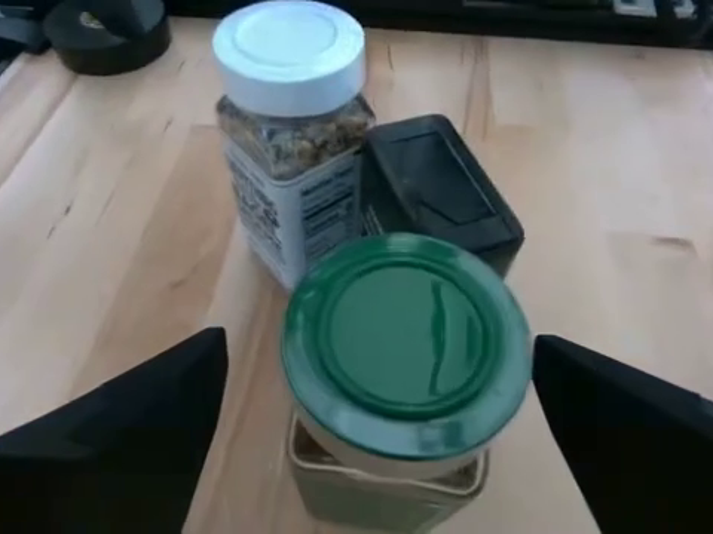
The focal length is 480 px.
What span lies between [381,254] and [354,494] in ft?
0.193

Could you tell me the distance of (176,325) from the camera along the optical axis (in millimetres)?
204

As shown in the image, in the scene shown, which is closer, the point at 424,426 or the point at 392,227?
the point at 424,426

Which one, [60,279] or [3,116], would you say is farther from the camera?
[3,116]

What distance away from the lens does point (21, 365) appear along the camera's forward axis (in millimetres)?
191

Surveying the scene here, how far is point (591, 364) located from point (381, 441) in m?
0.043

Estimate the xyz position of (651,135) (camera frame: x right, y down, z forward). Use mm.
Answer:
(171, -76, 286)

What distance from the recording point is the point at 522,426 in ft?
0.607

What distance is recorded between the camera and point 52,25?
306mm

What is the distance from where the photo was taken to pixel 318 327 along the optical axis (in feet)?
0.279

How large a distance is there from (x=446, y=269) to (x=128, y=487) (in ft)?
0.209

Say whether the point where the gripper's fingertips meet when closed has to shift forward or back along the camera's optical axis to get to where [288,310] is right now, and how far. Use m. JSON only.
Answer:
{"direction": "back", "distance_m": 0.022}

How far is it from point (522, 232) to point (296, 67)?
0.251 feet

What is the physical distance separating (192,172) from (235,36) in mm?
132

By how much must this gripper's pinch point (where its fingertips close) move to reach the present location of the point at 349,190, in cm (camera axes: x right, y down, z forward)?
(-0.8, -4.5, 5.7)

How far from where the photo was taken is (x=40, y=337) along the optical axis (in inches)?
7.82

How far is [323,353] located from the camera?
0.266 feet

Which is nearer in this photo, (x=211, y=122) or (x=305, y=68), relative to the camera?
(x=305, y=68)

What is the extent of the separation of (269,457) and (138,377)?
11.1 cm

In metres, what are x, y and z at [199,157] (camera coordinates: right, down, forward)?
(-0.087, -0.061, 0.264)

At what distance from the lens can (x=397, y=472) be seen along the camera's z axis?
0.259 feet

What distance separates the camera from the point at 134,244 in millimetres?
229

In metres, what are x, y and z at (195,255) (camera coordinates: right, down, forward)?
(-0.077, -0.005, 0.226)

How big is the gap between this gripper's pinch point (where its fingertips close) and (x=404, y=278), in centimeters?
2.5

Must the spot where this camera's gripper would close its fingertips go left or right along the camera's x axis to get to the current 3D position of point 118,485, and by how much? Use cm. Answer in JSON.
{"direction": "left", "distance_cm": 3.8}

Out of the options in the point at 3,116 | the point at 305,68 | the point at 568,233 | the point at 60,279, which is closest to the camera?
the point at 305,68

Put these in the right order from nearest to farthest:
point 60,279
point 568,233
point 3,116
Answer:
1. point 60,279
2. point 568,233
3. point 3,116
